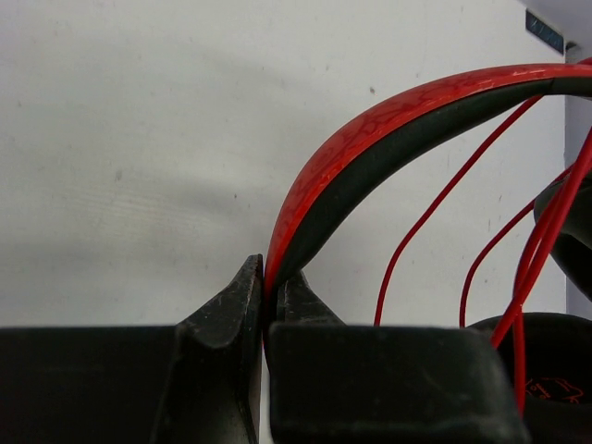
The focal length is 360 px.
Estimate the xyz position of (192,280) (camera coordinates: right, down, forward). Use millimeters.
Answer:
(-71, 41, 267)

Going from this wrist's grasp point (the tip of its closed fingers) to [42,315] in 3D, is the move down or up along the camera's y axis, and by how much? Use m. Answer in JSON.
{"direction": "down", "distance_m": 0.039}

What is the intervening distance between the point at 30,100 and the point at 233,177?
138 mm

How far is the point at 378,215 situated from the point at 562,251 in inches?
8.09

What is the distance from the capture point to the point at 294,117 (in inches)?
12.35

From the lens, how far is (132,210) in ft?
0.815

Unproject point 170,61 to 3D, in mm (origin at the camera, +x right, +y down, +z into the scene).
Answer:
(-86, -120, 263)

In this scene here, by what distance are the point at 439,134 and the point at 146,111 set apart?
217 millimetres

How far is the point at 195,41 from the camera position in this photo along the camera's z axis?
27.2 cm

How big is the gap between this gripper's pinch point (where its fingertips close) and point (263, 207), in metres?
0.151

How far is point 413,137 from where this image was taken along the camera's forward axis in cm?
9.9

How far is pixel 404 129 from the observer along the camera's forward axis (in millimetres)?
98

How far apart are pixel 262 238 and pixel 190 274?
6.4 centimetres

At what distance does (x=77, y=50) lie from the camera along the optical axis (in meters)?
0.234

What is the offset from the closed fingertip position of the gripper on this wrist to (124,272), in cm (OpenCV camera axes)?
(-10.6, 1.5, 9.5)

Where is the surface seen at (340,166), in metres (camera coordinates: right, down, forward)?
(0.014, -0.016, 0.102)

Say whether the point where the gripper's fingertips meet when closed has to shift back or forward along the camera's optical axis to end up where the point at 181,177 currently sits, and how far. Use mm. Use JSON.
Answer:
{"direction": "forward", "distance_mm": 116}

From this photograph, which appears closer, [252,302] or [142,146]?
[252,302]

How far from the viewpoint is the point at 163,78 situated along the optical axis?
26.1 cm

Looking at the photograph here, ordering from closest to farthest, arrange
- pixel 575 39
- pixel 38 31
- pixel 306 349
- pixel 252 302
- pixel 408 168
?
1. pixel 306 349
2. pixel 252 302
3. pixel 38 31
4. pixel 408 168
5. pixel 575 39

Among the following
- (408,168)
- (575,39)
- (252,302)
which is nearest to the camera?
(252,302)

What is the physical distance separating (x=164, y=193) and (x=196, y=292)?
7.6cm

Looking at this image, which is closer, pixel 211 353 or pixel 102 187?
pixel 211 353

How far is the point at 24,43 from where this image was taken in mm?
221

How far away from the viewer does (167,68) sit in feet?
0.860

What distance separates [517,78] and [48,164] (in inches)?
9.76

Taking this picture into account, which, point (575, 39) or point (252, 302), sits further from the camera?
point (575, 39)
